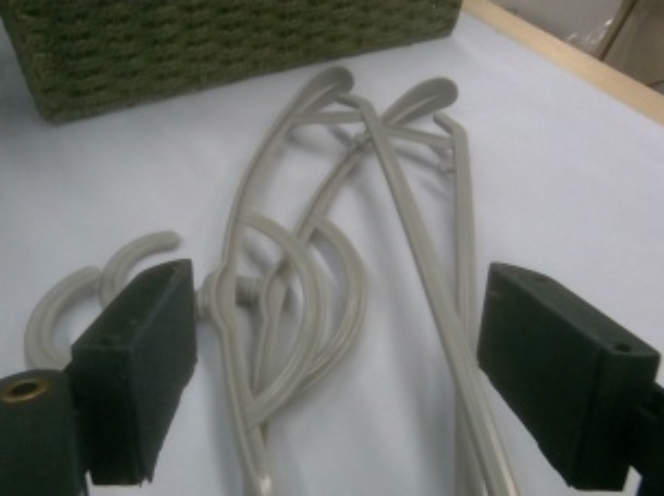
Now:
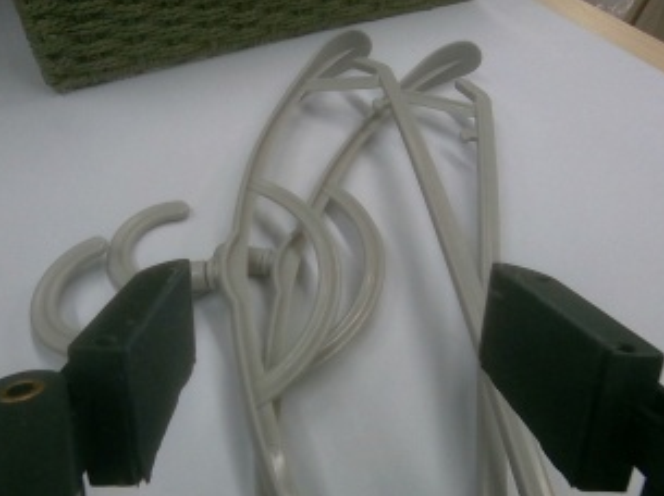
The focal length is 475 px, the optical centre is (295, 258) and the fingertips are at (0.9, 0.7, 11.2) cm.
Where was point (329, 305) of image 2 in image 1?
[314, 331]
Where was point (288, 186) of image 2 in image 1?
[274, 216]
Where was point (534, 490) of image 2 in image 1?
out of view
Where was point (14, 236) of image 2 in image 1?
[8, 264]
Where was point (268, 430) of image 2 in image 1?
[256, 454]
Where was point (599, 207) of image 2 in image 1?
[568, 235]
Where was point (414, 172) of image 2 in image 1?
[393, 201]
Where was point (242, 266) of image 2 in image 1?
[231, 294]
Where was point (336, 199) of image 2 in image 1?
[320, 228]
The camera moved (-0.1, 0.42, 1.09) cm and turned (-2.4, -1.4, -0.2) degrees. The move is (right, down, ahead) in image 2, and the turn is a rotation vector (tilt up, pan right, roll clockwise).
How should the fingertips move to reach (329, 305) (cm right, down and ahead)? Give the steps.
In image 1: (314, 331)
Lens distortion: small
Corrected for the turn = (314, 331) rotated by (2.4, 1.4, 0.2) degrees = (325, 311)
Parallax in y = 311 − 305 = 6 px, too small to triangulate
Estimated depth ≈ 21.3 cm
Right of the camera = (x − centre x) × depth / focal length = (329 − 295) × 21.3 / 475 = 1.5 cm
Down from the camera = (y − centre y) × depth / focal length = (305 − 258) × 21.3 / 475 = 2.1 cm
Offset = (right, down, depth) − fingertips = (1.5, 2.1, 21.3) − (0.9, 0.7, 11.2) = (0.6, 1.4, 10.1) cm
Would the fingertips close on that exact spot? no
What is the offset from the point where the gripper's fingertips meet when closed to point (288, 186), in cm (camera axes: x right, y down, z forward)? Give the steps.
In image 1: (274, 216)
Lens distortion: small
Corrected for the turn = (274, 216) rotated by (2.4, 1.4, 0.2) degrees = (286, 196)
Parallax in y = 196 − 186 = 10 px
Pixels from centre = 196 − 258 = -62 px
Depth = (focal length × move down − pixels from centre × move ahead) / parallax = (475 × 0.42 − (-62) × 1.09) / 10 = (199.5 − (-67.58)) / 10 = 267.08 / 10 = 26.7 cm
Right of the camera = (x − centre x) × depth / focal length = (288 − 295) × 26.7 / 475 = -0.4 cm
Down from the camera = (y − centre y) × depth / focal length = (186 − 258) × 26.7 / 475 = -4.0 cm
Offset = (right, down, depth) − fingertips = (-0.4, -4.0, 26.7) − (0.9, 0.7, 11.2) = (-1.3, -4.7, 15.5) cm
Would the fingertips close on that exact spot? no
